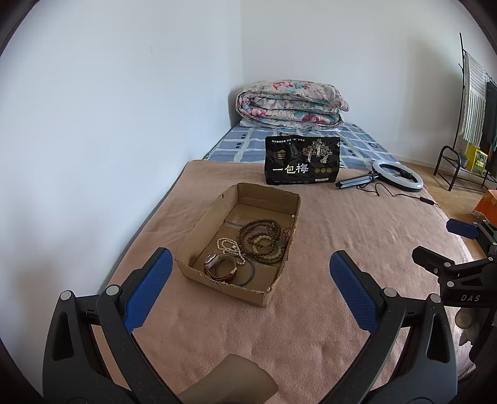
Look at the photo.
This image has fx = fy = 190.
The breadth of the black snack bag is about 0.149 m.
